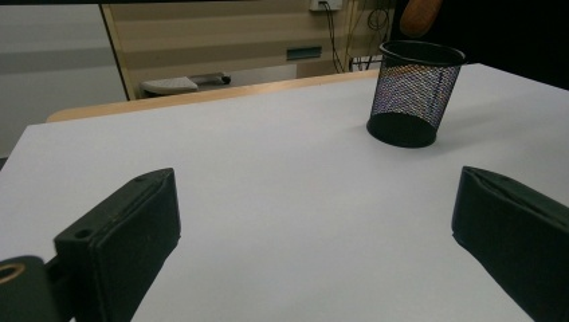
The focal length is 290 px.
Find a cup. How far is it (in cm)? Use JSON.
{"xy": [422, 63], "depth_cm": 28.0}
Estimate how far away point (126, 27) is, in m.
1.181
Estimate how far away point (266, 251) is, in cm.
20.9
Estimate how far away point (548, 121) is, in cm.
39.7
